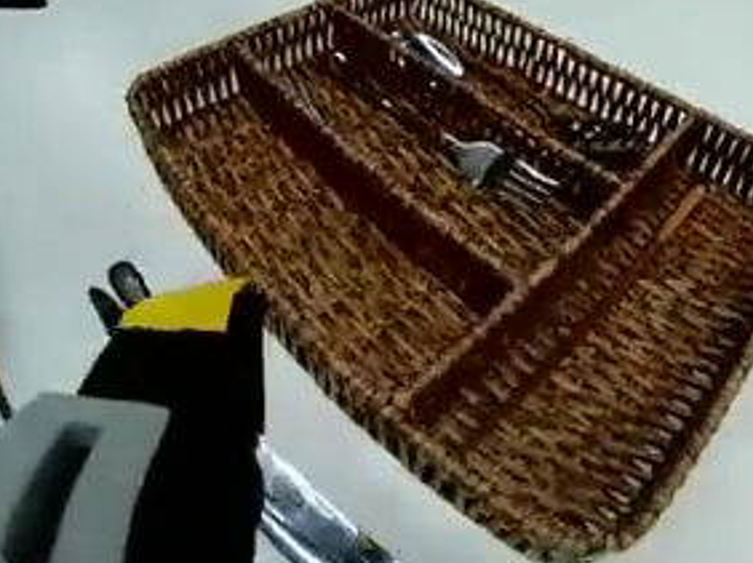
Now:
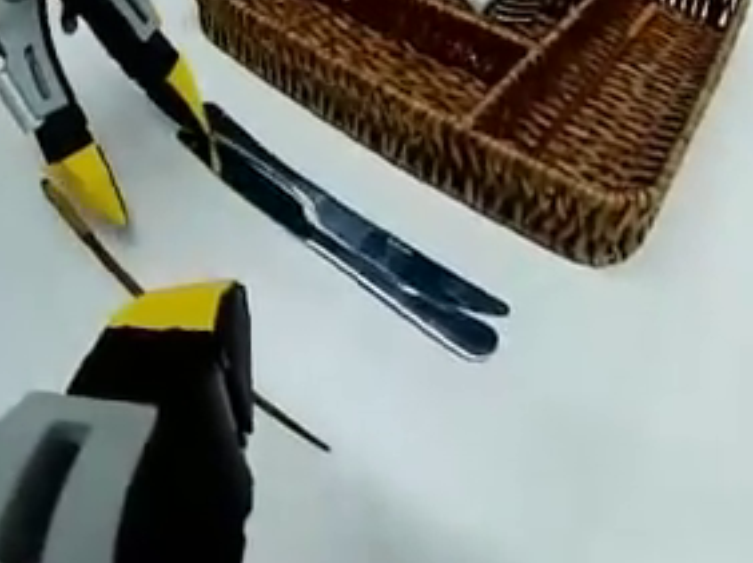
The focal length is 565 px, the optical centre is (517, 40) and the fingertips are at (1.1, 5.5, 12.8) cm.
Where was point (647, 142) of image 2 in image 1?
[656, 405]
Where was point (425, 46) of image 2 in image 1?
[392, 235]
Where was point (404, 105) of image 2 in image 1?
[325, 359]
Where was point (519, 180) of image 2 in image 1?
[455, 484]
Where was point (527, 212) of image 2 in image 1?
[470, 505]
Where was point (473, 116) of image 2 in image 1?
[412, 393]
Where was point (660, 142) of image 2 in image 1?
[674, 404]
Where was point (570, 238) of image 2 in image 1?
[522, 544]
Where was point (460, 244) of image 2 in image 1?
[387, 511]
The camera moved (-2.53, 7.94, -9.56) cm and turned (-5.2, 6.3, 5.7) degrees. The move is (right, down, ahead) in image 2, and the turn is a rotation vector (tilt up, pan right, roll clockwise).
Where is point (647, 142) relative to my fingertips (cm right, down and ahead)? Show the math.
Same point in image 1: (656, 405)
Lens distortion: too large to triangulate
Depth by eye ~ 33.0 cm
Right of the camera ~ 7.8 cm
Down from the camera ~ 6.1 cm
Offset = (right, down, depth) - fingertips = (7.8, 6.1, 33.0) - (1.1, 5.5, 12.8) = (6.7, 0.6, 20.2) cm
Between the fingers? no
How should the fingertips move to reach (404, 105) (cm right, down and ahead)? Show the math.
Same point in image 1: (325, 359)
Lens distortion: too large to triangulate
Depth by eye ~ 27.8 cm
Right of the camera = (x - centre x) * depth / focal length = (404 - 517) * 27.8 / 565 = -5.6 cm
Down from the camera = (y - centre y) * depth / focal length = (105 - 40) * 27.8 / 565 = 3.2 cm
Offset = (right, down, depth) - fingertips = (-5.6, 3.2, 27.8) - (1.1, 5.5, 12.8) = (-6.7, -2.3, 15.0) cm
Between the fingers? no
